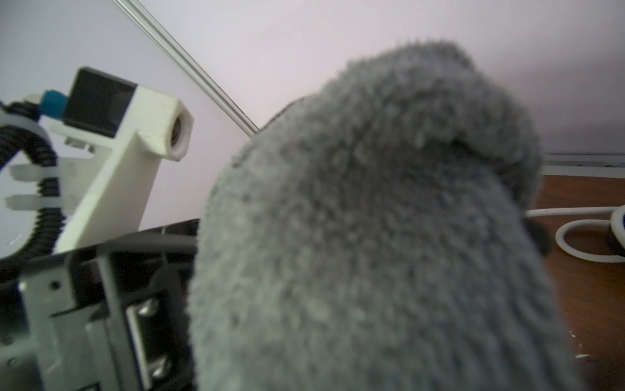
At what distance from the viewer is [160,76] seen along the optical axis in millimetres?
533

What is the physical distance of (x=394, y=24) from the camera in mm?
260

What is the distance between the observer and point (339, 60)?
33.9 cm

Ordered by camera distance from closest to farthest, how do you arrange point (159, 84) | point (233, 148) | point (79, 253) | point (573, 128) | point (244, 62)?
point (79, 253) → point (573, 128) → point (244, 62) → point (159, 84) → point (233, 148)

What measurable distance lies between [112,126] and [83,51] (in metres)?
0.560

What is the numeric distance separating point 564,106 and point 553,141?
0.051 meters

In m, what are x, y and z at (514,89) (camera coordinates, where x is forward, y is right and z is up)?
(0.250, 0.224, 0.114)

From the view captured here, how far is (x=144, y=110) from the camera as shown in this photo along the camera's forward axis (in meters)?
0.115

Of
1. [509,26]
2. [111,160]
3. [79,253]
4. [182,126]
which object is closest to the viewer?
[79,253]

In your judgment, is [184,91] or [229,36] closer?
[229,36]

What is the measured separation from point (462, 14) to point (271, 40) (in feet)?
0.929

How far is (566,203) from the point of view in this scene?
262mm

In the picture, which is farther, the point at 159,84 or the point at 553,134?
the point at 159,84

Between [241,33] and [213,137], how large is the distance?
0.313 meters

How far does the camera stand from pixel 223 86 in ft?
1.853

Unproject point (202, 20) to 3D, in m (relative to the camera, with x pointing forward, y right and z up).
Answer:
(0.424, -0.226, 0.319)

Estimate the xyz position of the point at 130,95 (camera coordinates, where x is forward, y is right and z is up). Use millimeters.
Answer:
(114, -98, 49)

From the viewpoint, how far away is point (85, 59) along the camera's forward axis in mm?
450

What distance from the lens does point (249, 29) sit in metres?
0.380

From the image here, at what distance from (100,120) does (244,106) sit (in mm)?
528

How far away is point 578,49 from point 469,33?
0.090 m

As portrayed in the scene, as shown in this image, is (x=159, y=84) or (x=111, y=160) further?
(x=159, y=84)

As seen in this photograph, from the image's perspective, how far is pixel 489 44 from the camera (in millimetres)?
229
